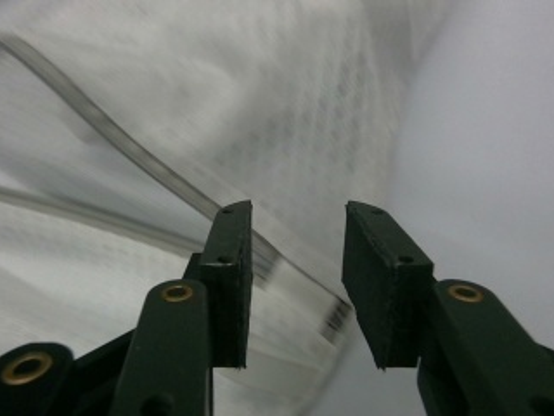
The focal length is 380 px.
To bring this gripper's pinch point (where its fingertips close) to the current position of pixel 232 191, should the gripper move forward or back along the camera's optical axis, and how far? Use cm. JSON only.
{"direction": "forward", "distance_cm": 4.5}

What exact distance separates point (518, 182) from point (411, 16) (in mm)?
115

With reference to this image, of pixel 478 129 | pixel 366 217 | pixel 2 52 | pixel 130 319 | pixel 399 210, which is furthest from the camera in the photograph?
pixel 2 52

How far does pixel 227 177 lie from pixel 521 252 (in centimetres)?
11.8

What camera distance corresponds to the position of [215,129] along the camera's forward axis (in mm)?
168

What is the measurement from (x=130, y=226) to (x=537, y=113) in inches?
7.52

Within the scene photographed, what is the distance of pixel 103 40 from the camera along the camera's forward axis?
21.0 centimetres

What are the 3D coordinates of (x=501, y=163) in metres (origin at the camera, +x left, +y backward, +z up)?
(-0.097, -0.164, 0.019)

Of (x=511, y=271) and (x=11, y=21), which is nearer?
(x=511, y=271)

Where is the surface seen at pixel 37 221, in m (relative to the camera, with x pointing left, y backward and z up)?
(0.093, -0.143, -0.005)

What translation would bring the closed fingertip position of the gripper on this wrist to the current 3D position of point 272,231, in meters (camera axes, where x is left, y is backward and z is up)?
(0.008, -0.030, 0.000)

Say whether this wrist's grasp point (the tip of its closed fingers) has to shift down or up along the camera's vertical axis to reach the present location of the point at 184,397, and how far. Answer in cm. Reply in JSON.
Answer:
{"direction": "down", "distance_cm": 1.7}

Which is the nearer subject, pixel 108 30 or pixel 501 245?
pixel 501 245

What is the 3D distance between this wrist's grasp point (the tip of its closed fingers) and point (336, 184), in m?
0.048

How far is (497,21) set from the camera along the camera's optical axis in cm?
21.8

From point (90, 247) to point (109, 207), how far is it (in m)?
0.021

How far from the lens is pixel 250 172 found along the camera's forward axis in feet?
0.526

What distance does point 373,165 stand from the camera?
0.161m

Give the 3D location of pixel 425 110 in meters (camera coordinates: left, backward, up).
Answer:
(-0.071, -0.182, 0.047)

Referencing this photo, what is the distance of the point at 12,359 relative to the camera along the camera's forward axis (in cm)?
5.7

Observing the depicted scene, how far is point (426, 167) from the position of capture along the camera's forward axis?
16.4 centimetres

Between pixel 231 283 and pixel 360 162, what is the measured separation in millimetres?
103

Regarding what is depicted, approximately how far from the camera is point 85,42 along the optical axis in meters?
0.210

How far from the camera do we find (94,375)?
0.059 meters

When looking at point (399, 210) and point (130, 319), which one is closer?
point (130, 319)

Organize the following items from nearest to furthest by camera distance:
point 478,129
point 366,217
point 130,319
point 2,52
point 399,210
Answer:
point 366,217, point 130,319, point 399,210, point 478,129, point 2,52

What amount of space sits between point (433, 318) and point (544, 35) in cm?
21.8
